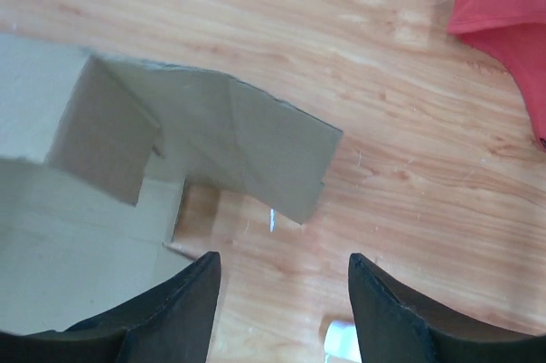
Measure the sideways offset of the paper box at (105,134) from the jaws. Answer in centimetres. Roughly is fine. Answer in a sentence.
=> The arm's lateral step to align the jaws with the paper box at (105,134) is 8cm left.
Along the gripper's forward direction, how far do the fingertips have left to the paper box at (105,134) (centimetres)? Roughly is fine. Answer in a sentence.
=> The along-axis distance from the fingertips to the paper box at (105,134) works out to 6cm.
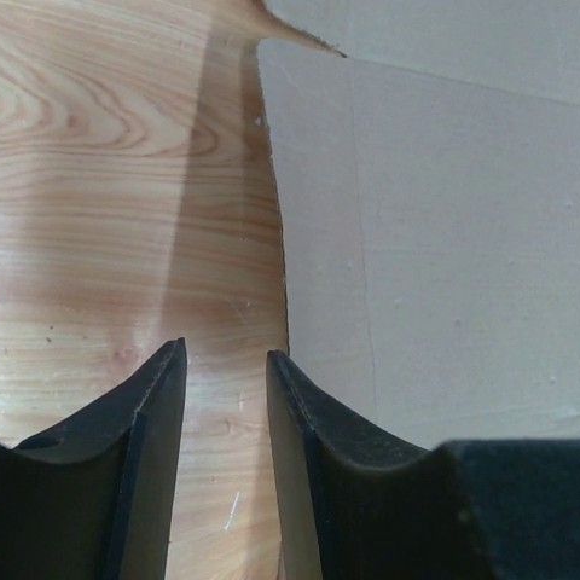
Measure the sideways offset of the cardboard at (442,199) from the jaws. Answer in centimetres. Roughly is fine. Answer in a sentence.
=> The arm's lateral step to align the jaws with the cardboard at (442,199) is 10cm right.
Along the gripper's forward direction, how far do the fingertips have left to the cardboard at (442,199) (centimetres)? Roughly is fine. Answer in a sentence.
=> The along-axis distance from the fingertips to the cardboard at (442,199) works out to 10cm.
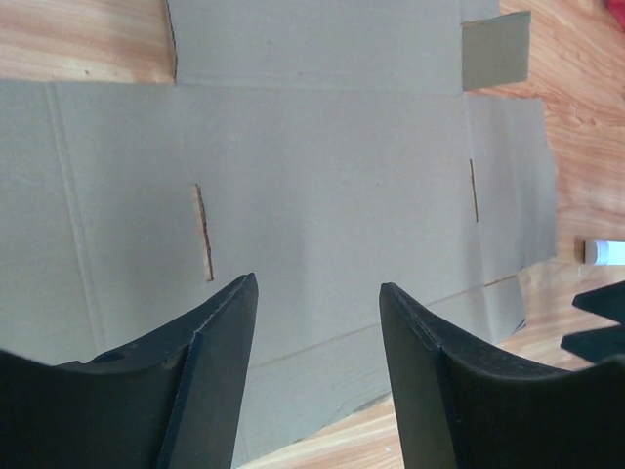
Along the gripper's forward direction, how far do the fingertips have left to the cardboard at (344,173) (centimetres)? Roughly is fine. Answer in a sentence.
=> The along-axis distance from the fingertips to the cardboard at (344,173) works out to 14cm.
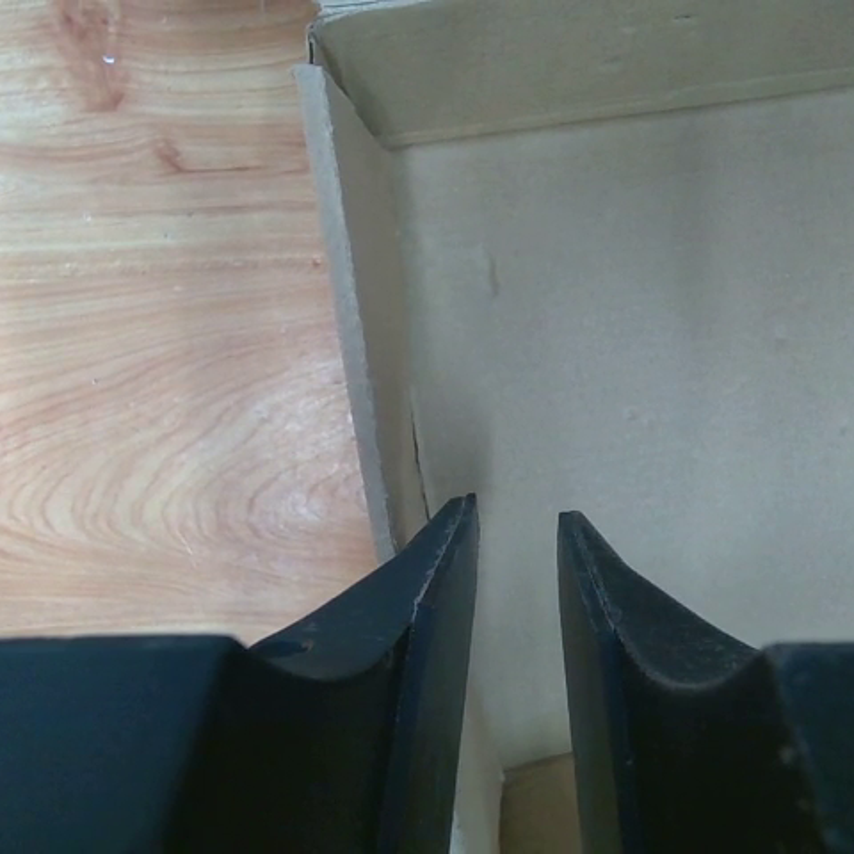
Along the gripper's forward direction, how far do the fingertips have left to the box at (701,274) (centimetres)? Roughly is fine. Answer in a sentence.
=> The along-axis distance from the fingertips to the box at (701,274) works out to 7cm.
